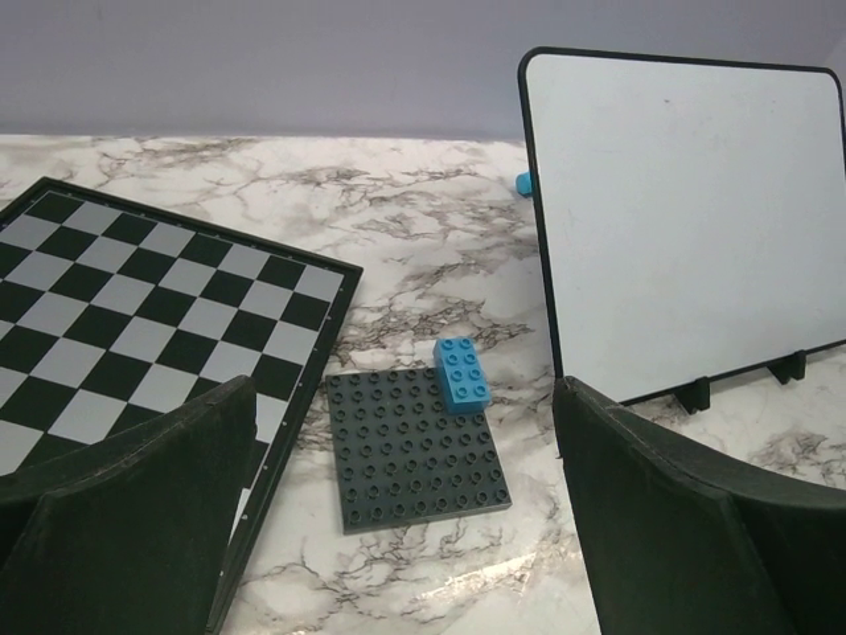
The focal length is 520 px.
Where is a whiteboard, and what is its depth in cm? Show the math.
Pixel: (689, 177)
Edges: (679, 60), (696, 377)
Size in pixels = √((696 − 679)² + (377 − 60)²) = 317 px
Real size ≈ 28.7 cm
Depth = focal length × real size / size in pixels = 520 × 28.7 / 317 = 47.1 cm
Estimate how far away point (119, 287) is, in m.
0.430
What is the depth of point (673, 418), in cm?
48.4
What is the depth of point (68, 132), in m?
0.569
